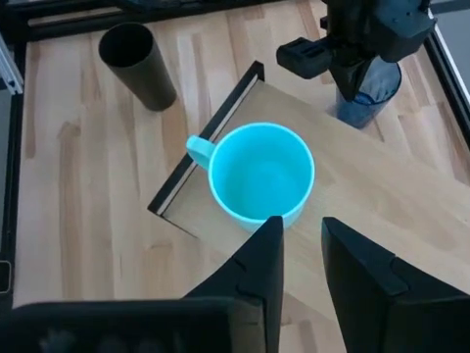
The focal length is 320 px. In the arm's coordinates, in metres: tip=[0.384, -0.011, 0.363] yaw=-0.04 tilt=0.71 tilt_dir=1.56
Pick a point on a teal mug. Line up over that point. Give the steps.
Teal mug: pixel (258, 163)
Spot straight below the gripper: (294, 272)
Error right in the image ≈ -0.038 m
Error up in the image ≈ 0.105 m
Image right, in the arm's axes = (cos(yaw), sin(yaw)) = (cos(-0.04), sin(-0.04)) = (0.999, -0.040)
Image up, in the arm's axes = (-sin(yaw), cos(yaw)) = (0.040, 0.999)
Move = error right × image right + error up × image up = -0.038 × (0.999, -0.040) + 0.105 × (0.040, 0.999) = (-0.034, 0.106) m
Target = tip + move = (0.384, -0.011) + (-0.034, 0.106) = (0.350, 0.095) m
Length of the move = √((-0.034)² + 0.106²) = 0.111 m
Already lined up (within 0.02 m)? 0.111 ≥ 0.02, so no
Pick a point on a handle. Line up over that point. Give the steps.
Handle: pixel (199, 146)
Spot straight below the gripper: (294, 272)
Error right in the image ≈ -0.085 m
Error up in the image ≈ 0.100 m
Image right, in the arm's axes = (cos(yaw), sin(yaw)) = (cos(-0.04), sin(-0.04)) = (0.999, -0.040)
Image up, in the arm's axes = (-sin(yaw), cos(yaw)) = (0.040, 0.999)
Move = error right × image right + error up × image up = -0.085 × (0.999, -0.040) + 0.100 × (0.040, 0.999) = (-0.081, 0.103) m
Target = tip + move = (0.384, -0.011) + (-0.081, 0.103) = (0.303, 0.092) m
Length of the move = √((-0.081)² + 0.103²) = 0.131 m
Already lined up (within 0.02 m)? 0.131 ≥ 0.02, so no
